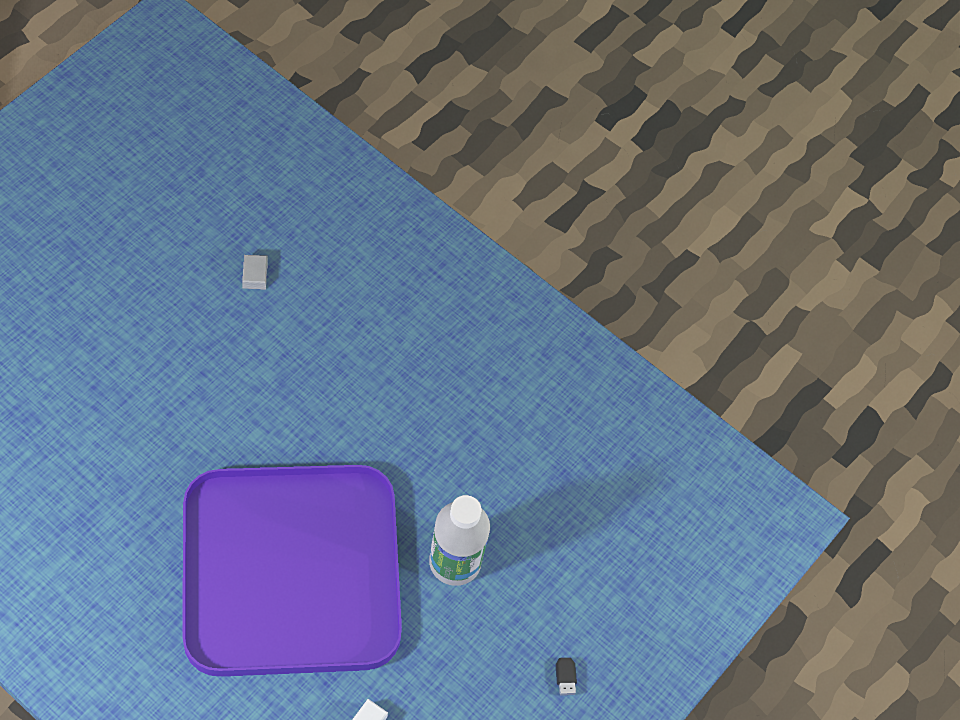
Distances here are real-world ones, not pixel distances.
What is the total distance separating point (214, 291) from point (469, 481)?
36.5 centimetres

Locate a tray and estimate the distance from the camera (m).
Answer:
(290, 570), 1.831 m

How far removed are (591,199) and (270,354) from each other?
126.1 cm

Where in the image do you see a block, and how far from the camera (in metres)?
(254, 272), 1.976 metres

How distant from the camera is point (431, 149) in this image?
3120 millimetres

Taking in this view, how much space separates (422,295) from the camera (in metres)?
2.001

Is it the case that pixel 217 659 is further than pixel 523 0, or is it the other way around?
pixel 523 0

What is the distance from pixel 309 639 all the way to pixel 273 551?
0.104 m

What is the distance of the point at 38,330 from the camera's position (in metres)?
1.937

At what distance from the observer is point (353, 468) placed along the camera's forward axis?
6.160 feet

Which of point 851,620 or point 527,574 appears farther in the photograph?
point 851,620

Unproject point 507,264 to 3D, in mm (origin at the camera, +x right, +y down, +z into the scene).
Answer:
(32, -111, 2031)

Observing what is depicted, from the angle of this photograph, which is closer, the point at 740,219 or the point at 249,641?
the point at 249,641

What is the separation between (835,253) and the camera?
3.094m

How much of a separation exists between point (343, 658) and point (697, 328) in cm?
135.8

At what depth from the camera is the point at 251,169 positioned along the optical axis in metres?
2.060

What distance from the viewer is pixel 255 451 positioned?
1893 mm

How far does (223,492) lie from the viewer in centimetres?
186.5

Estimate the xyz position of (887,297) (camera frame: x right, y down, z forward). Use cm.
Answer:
(71.1, -10.9, 306.2)
